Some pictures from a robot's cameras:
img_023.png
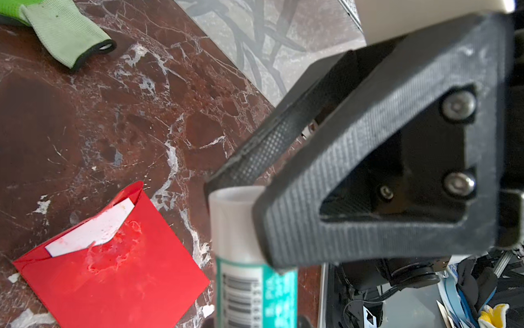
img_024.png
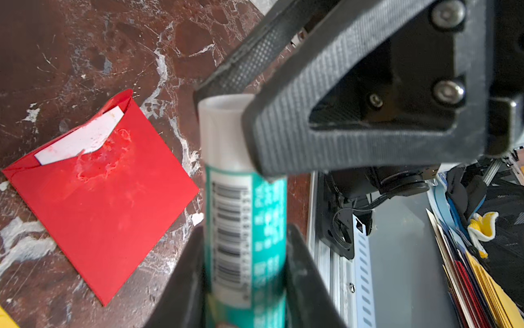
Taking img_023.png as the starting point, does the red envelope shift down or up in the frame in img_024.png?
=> Up
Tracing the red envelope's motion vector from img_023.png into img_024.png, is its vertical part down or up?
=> Up
